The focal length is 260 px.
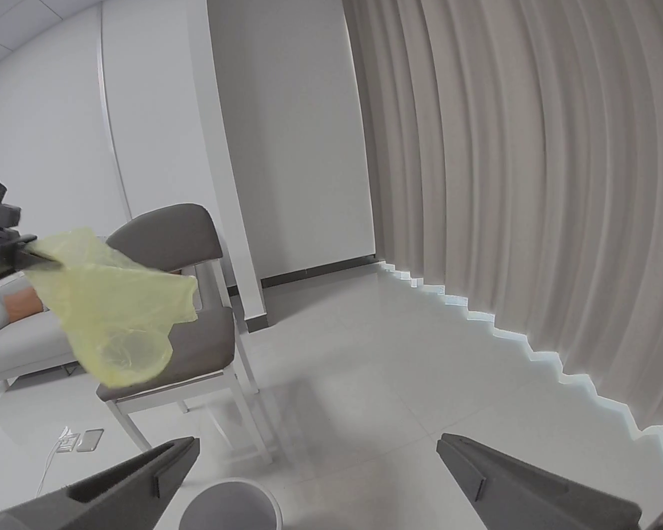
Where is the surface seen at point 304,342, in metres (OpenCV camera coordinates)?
(-0.147, 0.412, 1.342)

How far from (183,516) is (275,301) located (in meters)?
1.62

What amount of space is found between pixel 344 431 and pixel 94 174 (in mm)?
2503

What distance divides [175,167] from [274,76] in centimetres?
106.5

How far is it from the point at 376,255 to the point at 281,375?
1.62 m

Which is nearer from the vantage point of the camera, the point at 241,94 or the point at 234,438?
the point at 234,438

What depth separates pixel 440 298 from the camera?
1644 millimetres

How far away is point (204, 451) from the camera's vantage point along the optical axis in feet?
2.32

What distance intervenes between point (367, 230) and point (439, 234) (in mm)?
877

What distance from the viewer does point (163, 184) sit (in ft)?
5.86

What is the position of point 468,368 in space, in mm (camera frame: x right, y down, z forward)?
(596, 421, 977)

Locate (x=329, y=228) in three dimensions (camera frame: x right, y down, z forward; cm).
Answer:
(-2.1, -32.0, 228.6)

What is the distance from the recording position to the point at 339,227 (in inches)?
91.03

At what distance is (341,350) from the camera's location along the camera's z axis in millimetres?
1227

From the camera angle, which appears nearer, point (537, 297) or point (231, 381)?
point (231, 381)

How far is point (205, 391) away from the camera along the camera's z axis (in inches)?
21.30

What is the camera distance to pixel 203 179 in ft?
6.12

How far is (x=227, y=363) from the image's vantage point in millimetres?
537

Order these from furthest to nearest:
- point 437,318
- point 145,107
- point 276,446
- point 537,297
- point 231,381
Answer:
point 145,107
point 437,318
point 537,297
point 276,446
point 231,381

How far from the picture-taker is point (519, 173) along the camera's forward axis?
962 millimetres

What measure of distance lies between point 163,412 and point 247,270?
34.29 inches

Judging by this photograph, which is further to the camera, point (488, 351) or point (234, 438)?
point (488, 351)

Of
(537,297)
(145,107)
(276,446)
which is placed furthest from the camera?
(145,107)
